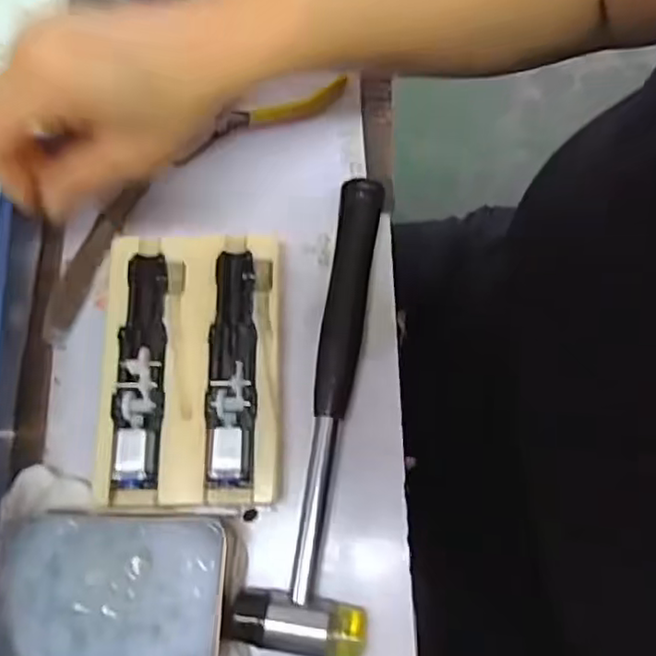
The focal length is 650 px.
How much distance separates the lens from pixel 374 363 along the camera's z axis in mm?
340

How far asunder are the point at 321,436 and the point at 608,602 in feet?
0.659

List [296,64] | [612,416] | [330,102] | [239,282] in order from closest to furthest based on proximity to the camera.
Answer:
[296,64]
[239,282]
[330,102]
[612,416]

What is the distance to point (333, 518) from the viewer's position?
1.049ft

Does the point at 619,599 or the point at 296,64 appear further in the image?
the point at 619,599

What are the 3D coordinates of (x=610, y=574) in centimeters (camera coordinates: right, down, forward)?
(16.8, 14.7, 38.7)

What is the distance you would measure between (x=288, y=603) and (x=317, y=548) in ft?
0.097

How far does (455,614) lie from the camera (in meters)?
0.376

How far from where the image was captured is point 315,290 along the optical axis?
1.162ft

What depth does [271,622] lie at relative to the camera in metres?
0.291

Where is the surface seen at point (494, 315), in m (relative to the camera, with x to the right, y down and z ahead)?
(0.119, -0.009, 0.460)

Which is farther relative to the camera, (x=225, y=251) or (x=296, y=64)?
(x=225, y=251)

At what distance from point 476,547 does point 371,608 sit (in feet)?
0.400

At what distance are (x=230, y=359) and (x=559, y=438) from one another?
24.2 cm

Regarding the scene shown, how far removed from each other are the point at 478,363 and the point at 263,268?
0.635 feet

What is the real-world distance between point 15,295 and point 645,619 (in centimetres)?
39.3

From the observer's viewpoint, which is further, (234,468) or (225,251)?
(225,251)

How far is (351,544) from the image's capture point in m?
0.315

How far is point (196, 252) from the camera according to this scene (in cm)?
33.9

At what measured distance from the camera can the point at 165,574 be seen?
30.2cm

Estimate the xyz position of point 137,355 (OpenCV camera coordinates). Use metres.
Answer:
(-0.096, 0.014, 0.323)

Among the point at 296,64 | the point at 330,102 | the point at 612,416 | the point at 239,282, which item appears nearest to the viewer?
the point at 296,64

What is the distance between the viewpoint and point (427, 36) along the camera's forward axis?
1.005ft
